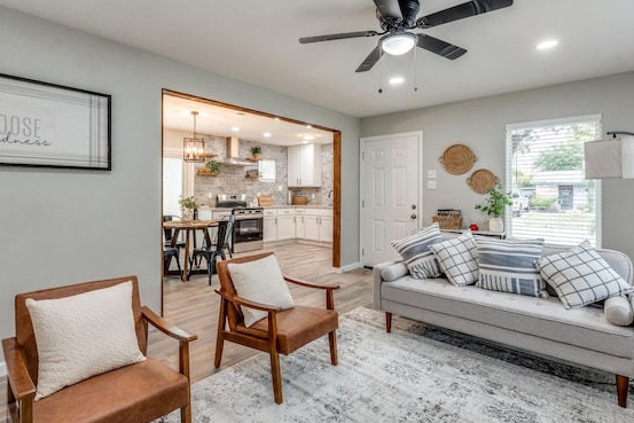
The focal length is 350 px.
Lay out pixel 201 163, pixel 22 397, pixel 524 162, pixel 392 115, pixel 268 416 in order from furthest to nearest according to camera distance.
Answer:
pixel 201 163, pixel 392 115, pixel 524 162, pixel 268 416, pixel 22 397

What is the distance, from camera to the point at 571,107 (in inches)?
160

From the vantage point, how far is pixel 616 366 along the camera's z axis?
84.0 inches

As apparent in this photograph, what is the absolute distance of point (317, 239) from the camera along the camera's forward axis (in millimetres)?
8295

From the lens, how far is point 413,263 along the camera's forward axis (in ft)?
10.8

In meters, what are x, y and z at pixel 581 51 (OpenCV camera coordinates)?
(2.38, -1.45, 3.17)

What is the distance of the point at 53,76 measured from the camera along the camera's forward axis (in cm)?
254

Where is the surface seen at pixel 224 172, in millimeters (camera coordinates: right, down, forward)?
(-2116, -890, 7760)

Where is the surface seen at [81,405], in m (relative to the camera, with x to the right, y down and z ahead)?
(-0.94, 0.77, 1.36)

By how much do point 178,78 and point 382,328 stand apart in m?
3.12

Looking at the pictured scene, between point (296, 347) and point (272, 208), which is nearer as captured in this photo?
point (296, 347)

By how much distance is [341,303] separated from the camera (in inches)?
159

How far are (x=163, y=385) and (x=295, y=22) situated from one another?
2.51m

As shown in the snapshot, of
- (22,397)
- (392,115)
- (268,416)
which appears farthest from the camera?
(392,115)

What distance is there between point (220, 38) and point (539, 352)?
11.1 feet

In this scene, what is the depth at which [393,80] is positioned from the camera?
3.96 m

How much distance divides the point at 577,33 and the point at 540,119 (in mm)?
1585

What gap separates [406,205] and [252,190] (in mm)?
4211

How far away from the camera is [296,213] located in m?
8.63

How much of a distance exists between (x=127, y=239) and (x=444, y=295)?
2738mm

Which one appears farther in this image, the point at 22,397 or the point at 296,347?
the point at 296,347

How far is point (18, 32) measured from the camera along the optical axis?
7.83 ft

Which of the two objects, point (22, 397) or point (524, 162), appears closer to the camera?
point (22, 397)
